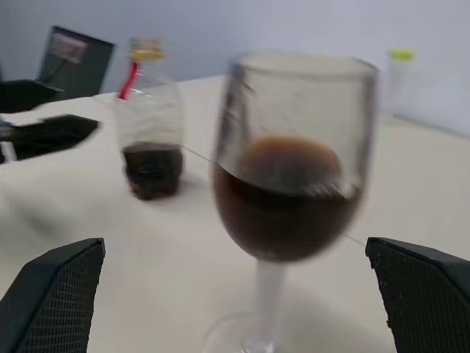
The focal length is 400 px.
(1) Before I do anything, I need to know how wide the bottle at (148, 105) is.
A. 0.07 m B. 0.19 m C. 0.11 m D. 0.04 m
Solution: A.
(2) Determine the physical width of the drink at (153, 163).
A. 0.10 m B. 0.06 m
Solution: B.
